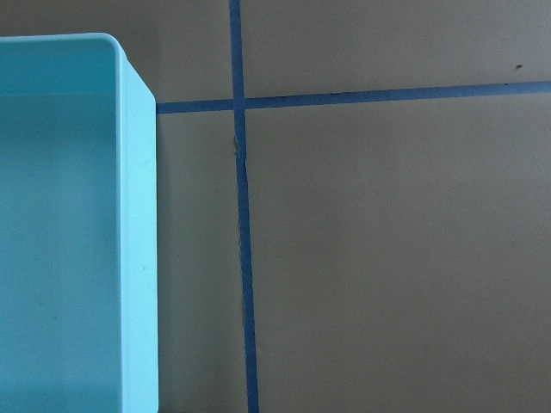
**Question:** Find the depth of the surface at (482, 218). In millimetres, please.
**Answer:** 367

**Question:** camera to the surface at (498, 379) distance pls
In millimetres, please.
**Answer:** 364

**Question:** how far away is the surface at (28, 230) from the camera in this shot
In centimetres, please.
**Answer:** 37.2

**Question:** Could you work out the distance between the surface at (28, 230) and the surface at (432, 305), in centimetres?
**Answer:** 38.2

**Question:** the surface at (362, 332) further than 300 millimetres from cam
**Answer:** yes

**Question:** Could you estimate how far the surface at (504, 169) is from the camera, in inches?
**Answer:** 14.5

